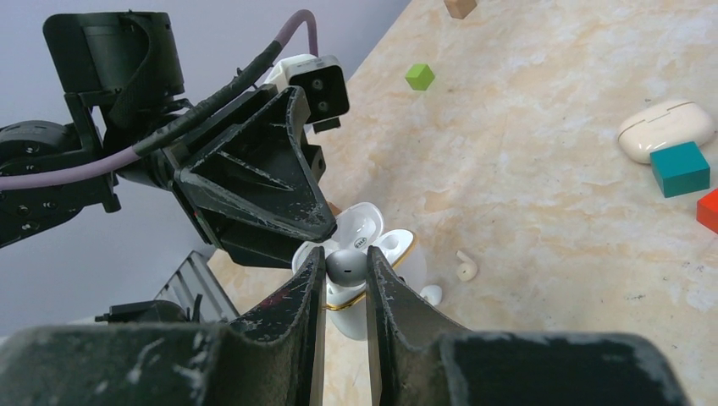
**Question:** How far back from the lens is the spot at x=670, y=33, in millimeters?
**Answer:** ~333 millimetres

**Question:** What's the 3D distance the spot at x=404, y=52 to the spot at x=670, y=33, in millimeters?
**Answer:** ~350 millimetres

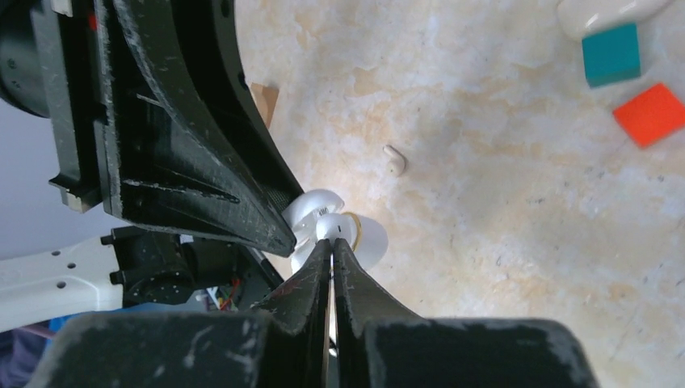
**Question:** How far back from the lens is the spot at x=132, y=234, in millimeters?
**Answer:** ~379 millimetres

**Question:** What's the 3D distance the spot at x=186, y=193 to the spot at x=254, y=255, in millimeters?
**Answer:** ~316 millimetres

